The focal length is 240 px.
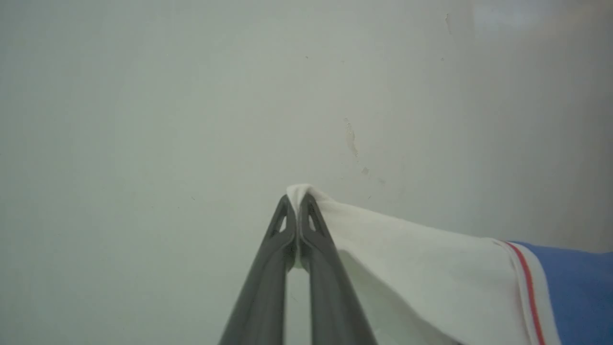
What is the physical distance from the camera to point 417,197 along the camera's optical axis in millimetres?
562

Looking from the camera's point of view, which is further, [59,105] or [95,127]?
[95,127]

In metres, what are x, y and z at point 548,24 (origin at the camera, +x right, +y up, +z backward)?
(0.732, 0.425, -0.664)

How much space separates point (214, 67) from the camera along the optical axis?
464 mm

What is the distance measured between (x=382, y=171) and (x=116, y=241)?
0.564 metres

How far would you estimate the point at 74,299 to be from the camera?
16.81 inches

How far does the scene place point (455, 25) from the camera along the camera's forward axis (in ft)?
1.993

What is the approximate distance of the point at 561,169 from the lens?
0.641 m

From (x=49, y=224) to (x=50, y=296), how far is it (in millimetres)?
139

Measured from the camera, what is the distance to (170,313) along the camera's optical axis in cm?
45.7

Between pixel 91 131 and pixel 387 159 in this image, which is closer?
pixel 91 131

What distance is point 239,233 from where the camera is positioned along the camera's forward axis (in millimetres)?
480

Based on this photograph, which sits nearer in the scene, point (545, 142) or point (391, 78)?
point (391, 78)

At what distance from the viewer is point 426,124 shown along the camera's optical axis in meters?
0.578

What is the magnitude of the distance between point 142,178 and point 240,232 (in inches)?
8.41

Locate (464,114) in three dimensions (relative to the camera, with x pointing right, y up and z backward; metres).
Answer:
(0.408, 0.131, -0.598)

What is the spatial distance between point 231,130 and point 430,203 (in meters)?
0.489
